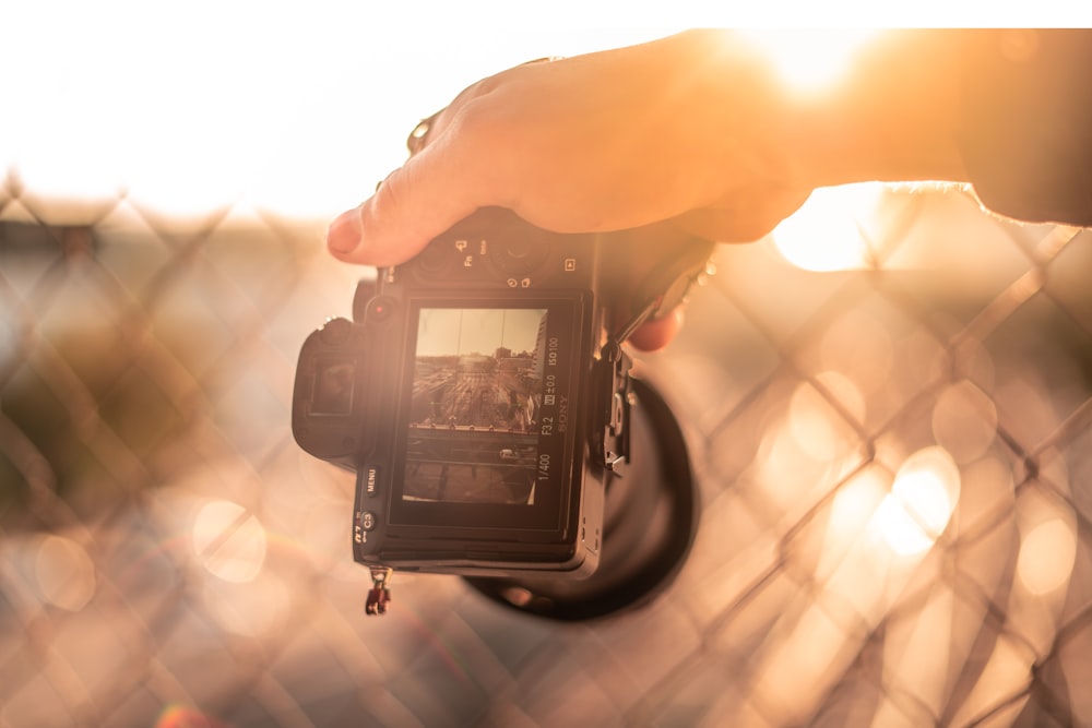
- I'm wondering whether the camera lcd screen is less wide than 12 centimetres. (yes/no)
- yes
- Please check if the black dslr camera's width goes beyond 20 centimetres. (yes/no)
- no
- What's the span of the black dslr camera along its longest direction, in cm? Round it.
- around 15 centimetres
